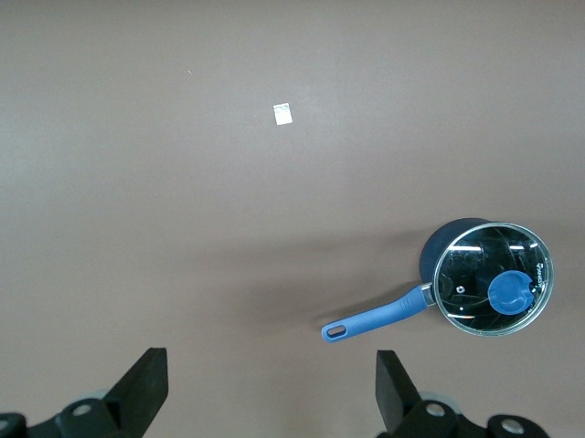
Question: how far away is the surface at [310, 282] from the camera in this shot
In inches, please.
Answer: 23.5in

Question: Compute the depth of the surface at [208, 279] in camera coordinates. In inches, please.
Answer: 23.7in

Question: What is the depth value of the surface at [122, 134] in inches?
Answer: 22.3in

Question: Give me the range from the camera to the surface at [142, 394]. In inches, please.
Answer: 5.0in

